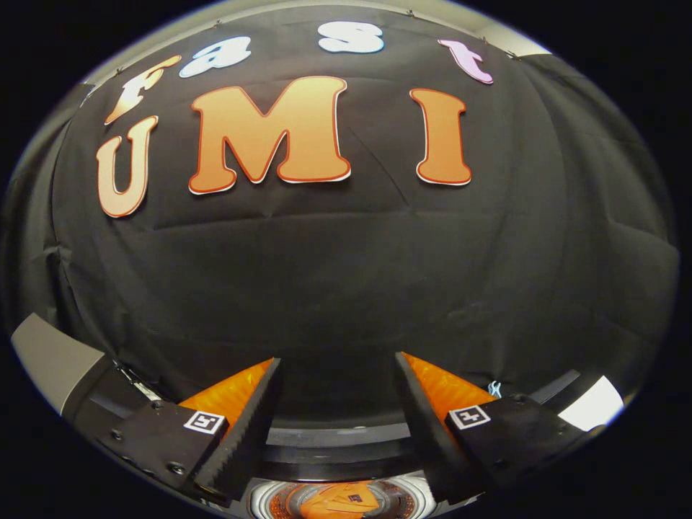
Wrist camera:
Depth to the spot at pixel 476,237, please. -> approx. 54.4 centimeters
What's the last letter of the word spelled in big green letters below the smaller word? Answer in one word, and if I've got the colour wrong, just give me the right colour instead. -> Orange
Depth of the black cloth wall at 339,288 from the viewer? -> approx. 54.0 centimeters
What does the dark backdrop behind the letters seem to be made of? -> Black fabric
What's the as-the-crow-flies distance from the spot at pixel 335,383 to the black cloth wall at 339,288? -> approx. 38.1 centimeters
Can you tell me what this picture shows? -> A fisheye view past two black-and-orange gripper fingers with square printed markers, facing a dark backdrop that has colourful cut-out letters on it.
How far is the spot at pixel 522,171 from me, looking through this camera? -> approx. 49.8 centimeters
